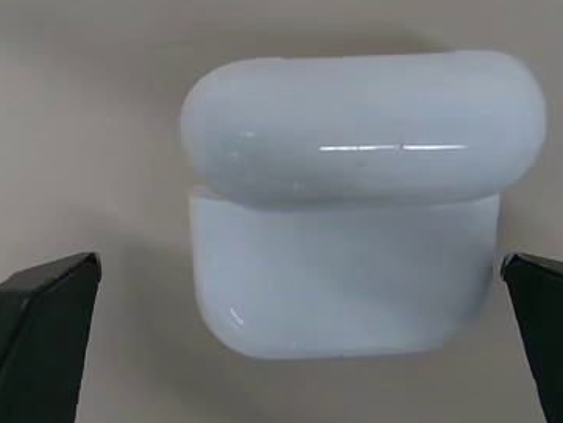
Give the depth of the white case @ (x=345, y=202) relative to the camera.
3.3 inches
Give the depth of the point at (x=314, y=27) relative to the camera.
4.0 inches
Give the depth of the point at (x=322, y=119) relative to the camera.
3.0 inches
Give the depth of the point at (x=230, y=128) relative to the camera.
3.0 inches
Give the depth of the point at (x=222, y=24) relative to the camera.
3.9 inches
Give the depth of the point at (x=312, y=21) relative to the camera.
3.9 inches
